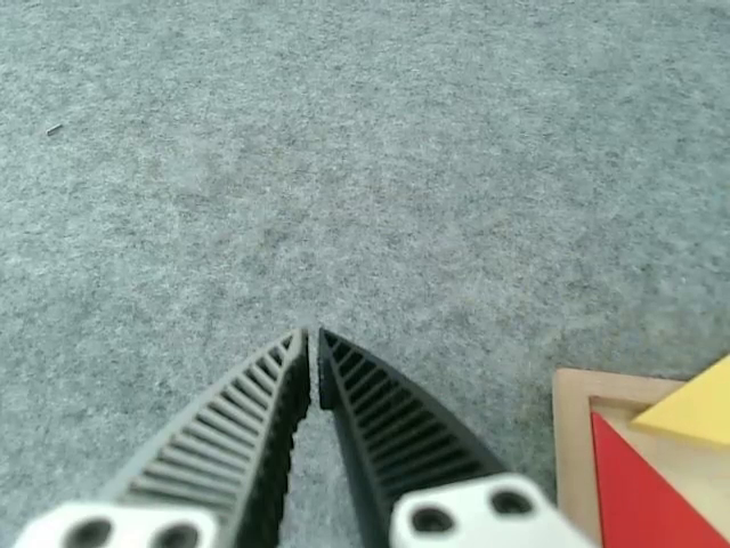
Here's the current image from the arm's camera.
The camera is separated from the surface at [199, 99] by 28.2 cm.
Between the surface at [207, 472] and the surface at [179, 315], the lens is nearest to the surface at [207, 472].
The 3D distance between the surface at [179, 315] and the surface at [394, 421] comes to 13.9 cm.
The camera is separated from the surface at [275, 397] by 10.2 cm.
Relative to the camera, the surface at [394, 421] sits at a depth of 9.6 cm.
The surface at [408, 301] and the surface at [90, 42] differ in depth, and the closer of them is the surface at [408, 301].
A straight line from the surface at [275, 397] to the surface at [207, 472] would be 2.2 cm long.
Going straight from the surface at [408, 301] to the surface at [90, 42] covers 26.3 cm.
